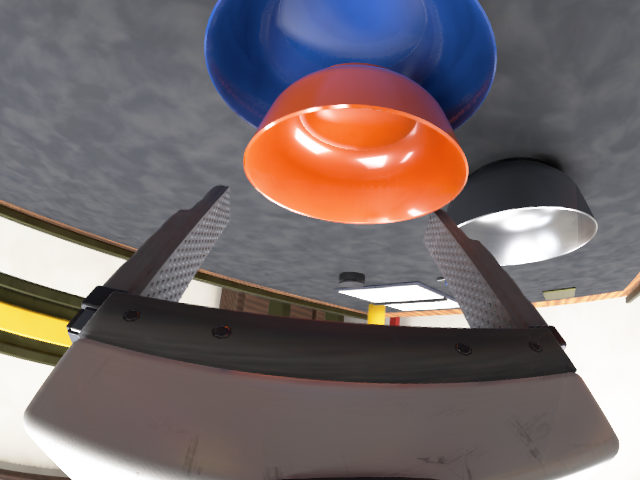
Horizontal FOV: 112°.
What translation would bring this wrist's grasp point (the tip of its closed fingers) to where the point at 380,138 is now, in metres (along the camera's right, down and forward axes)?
(0.031, -0.046, -0.012)

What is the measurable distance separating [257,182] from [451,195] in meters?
0.11

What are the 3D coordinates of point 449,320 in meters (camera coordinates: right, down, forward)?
(1.293, 0.804, 3.040)

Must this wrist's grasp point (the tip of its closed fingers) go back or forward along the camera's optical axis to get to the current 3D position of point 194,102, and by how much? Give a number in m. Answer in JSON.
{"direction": "forward", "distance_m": 0.062}

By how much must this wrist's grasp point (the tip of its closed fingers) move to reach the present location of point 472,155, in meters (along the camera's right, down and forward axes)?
(0.152, -0.071, 0.101)

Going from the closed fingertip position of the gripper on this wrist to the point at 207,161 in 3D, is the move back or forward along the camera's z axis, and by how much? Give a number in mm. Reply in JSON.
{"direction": "forward", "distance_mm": 162}

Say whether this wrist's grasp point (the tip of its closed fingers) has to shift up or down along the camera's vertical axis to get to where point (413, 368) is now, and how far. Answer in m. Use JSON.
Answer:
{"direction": "down", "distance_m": 0.045}

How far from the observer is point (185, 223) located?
0.469 feet

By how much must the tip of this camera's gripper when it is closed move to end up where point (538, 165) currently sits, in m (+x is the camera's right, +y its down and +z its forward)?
(0.209, -0.057, 0.061)

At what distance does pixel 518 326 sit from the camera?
0.326ft

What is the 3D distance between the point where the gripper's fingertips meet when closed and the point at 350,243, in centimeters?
40.8

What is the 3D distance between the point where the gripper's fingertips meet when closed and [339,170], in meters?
0.03

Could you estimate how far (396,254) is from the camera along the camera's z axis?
0.65 metres

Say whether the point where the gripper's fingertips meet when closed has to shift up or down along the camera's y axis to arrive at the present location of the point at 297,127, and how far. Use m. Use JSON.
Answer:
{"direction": "up", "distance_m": 0.051}

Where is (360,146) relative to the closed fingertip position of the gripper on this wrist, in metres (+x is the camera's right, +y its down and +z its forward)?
(0.020, -0.044, -0.001)

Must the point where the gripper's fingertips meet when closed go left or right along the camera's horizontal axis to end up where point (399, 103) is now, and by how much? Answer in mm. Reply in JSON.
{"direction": "right", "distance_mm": 24}

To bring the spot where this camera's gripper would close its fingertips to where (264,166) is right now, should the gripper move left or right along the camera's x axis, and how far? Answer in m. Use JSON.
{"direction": "left", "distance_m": 0.038}

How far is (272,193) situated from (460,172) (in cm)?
10.7

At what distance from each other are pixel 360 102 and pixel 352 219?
4.37 inches

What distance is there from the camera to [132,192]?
1.530 ft
